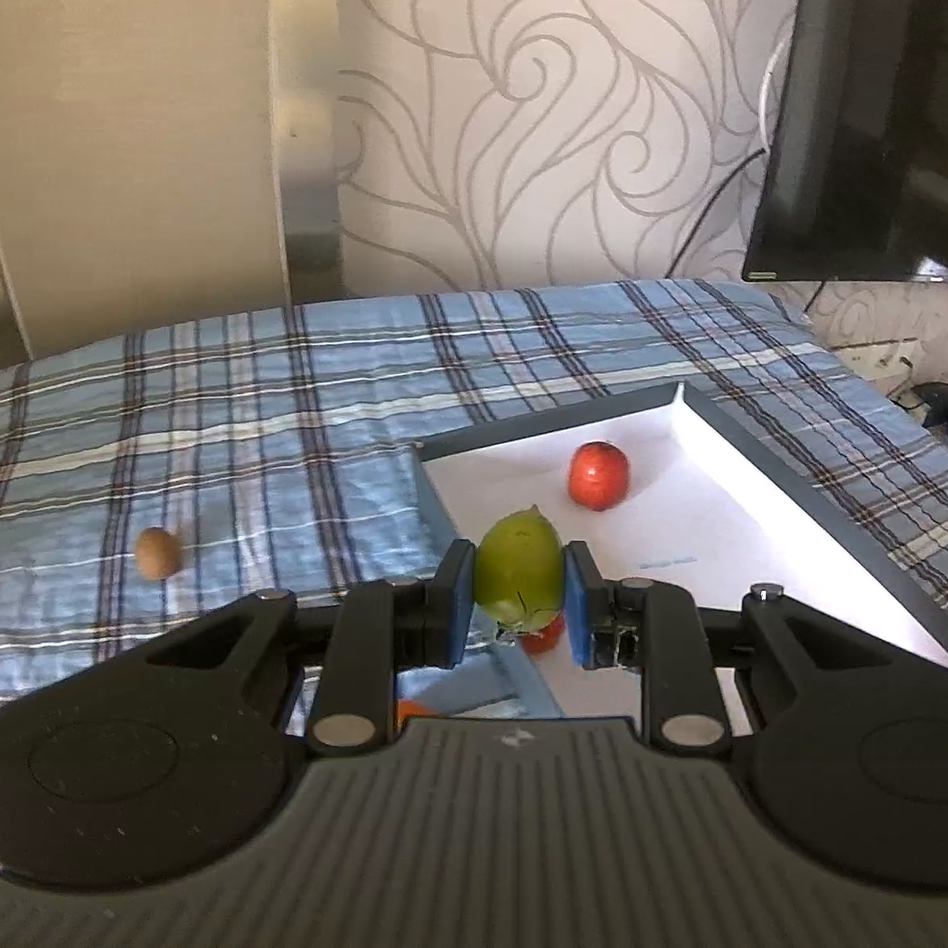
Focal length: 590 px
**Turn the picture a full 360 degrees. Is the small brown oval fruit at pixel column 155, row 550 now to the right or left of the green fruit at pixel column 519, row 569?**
left

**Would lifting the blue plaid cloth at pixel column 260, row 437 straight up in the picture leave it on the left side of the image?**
yes

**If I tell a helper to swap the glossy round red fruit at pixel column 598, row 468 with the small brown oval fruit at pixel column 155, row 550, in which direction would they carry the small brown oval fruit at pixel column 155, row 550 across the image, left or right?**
right

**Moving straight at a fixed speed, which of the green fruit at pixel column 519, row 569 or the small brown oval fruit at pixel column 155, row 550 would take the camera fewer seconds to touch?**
the green fruit

